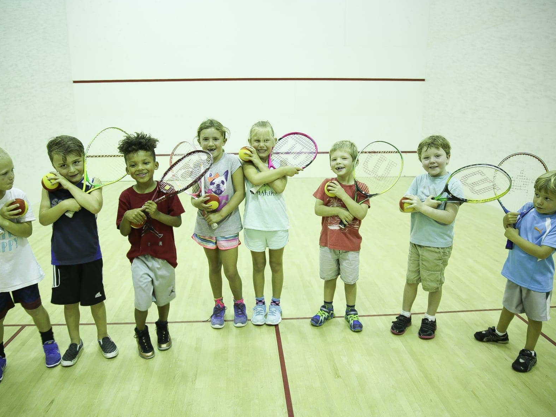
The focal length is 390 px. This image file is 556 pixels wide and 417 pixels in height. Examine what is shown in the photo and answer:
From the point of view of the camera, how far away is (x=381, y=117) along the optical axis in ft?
19.2

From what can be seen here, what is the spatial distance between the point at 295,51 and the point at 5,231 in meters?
4.80

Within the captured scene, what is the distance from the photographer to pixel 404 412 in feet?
4.80

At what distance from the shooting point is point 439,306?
88.3 inches

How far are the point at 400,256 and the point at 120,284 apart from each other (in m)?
2.02

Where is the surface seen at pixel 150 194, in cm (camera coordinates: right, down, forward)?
(-53, -6, 163)

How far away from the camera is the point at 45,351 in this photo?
1.70m

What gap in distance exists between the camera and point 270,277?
102 inches

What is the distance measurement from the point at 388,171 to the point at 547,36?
240cm

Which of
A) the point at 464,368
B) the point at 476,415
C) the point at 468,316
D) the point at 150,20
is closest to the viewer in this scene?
the point at 476,415

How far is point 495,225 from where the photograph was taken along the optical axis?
3810mm

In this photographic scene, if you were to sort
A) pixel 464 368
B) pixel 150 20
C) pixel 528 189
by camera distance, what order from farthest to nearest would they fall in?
pixel 150 20
pixel 528 189
pixel 464 368

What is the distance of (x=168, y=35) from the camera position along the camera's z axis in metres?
5.37

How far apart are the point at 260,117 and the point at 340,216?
13.5 feet

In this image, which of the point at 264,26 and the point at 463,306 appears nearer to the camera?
the point at 463,306

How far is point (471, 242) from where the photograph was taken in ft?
10.9

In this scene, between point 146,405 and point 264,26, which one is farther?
point 264,26

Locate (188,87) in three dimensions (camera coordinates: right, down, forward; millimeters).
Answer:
(-1264, -1704, 5502)

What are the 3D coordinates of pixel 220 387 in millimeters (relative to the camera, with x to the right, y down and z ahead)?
(-232, 719, 1577)

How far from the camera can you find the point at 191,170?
166 cm

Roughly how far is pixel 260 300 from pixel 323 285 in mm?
437

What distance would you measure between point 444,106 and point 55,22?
5145mm

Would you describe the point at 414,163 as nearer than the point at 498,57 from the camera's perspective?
No
